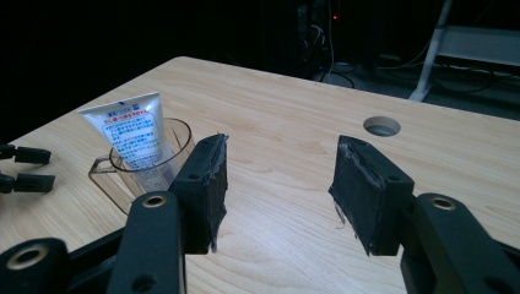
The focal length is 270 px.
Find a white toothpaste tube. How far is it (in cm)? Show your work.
Position in the image: (125, 119)
Opposite edges: (118, 101), (137, 181)
Size in pixels = √((137 − 118)² + (181 − 101)²) = 82 px
Physical size ≈ 7.0 cm
Depth = focal length × physical size / size in pixels = 270 × 7.0 / 82 = 23.0 cm
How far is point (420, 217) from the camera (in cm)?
6.6
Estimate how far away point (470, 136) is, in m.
0.346
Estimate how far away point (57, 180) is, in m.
0.381
